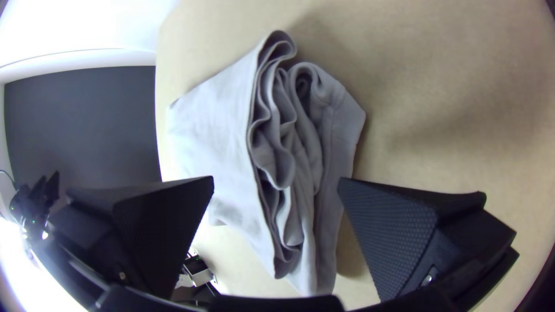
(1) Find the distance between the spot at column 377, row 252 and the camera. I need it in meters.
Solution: 0.065m
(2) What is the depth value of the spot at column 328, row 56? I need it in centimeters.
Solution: 14.1cm
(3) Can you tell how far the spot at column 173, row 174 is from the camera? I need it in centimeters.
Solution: 45.2cm
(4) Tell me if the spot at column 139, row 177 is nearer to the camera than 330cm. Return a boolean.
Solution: True
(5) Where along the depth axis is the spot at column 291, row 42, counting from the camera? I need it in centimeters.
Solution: 12.9cm
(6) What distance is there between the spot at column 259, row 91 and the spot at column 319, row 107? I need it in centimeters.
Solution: 4.4cm
